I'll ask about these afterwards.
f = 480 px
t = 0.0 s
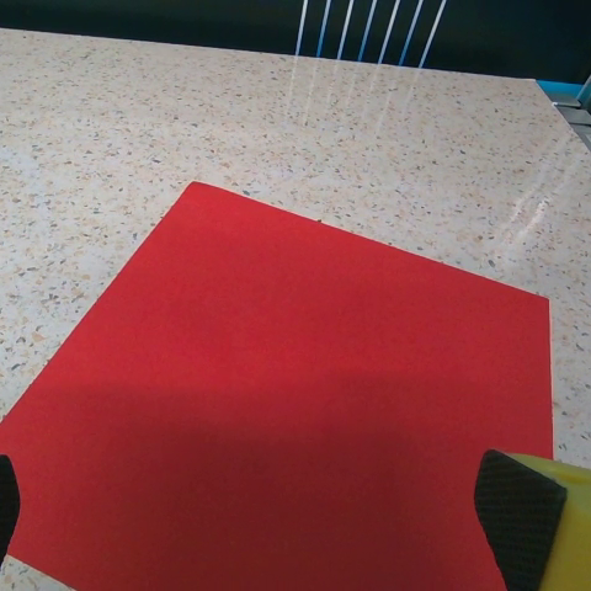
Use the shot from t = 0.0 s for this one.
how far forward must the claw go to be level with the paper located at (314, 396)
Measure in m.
0.089
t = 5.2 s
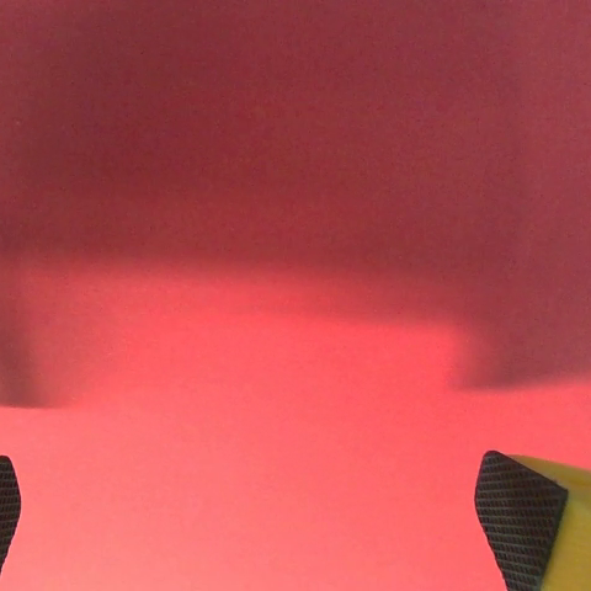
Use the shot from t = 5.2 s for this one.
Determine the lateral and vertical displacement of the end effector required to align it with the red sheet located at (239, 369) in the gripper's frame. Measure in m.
0.002 left, 0.011 up
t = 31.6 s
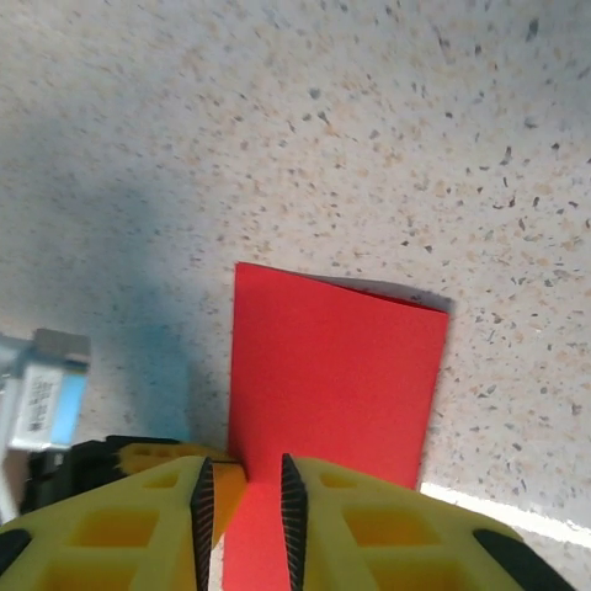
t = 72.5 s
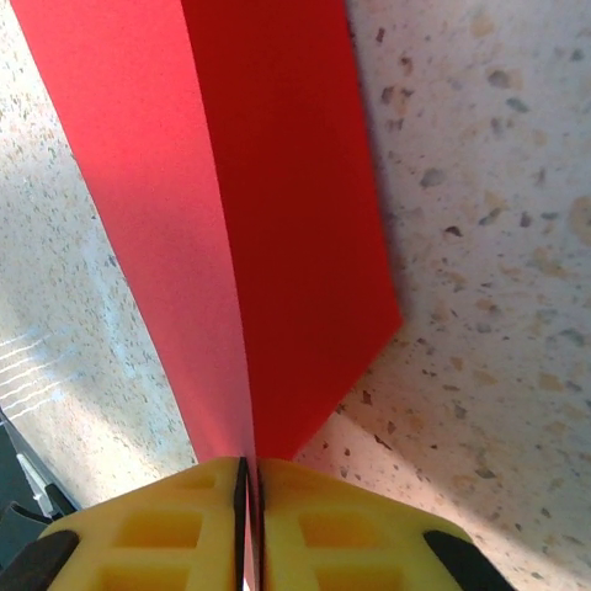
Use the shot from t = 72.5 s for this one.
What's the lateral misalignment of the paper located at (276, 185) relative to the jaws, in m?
0.004 right
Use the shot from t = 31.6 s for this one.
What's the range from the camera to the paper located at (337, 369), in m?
0.201
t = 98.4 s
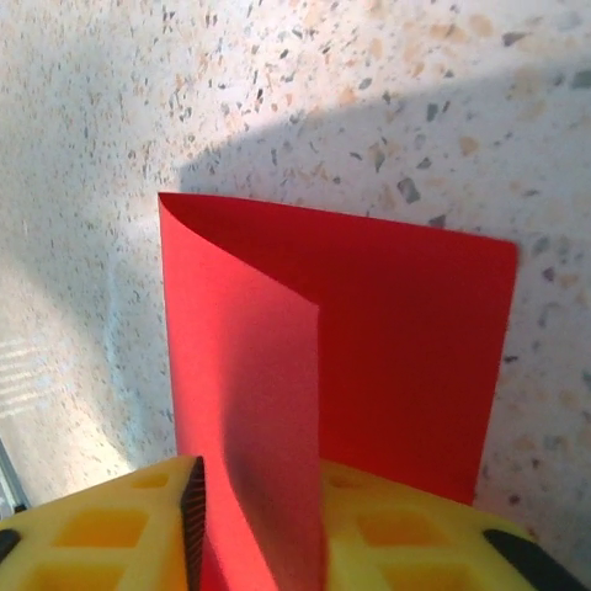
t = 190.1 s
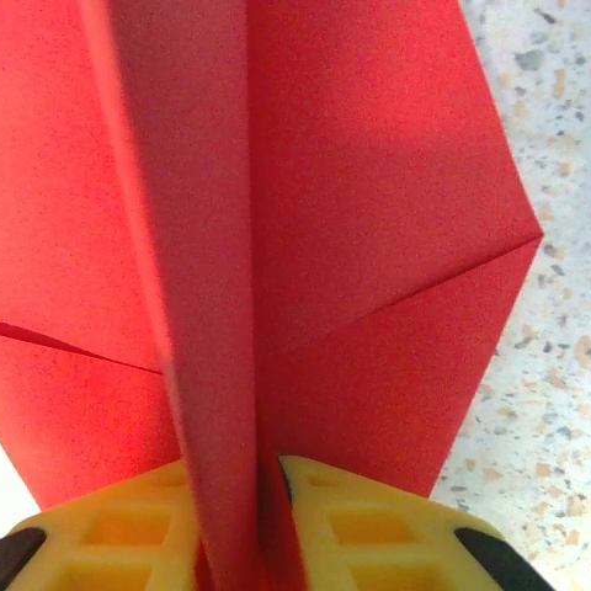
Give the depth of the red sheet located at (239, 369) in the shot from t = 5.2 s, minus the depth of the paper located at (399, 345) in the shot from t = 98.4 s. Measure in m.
0.030
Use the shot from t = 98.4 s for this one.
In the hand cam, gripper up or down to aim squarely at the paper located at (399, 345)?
up
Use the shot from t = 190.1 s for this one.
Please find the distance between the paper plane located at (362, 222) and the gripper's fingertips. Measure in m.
0.053
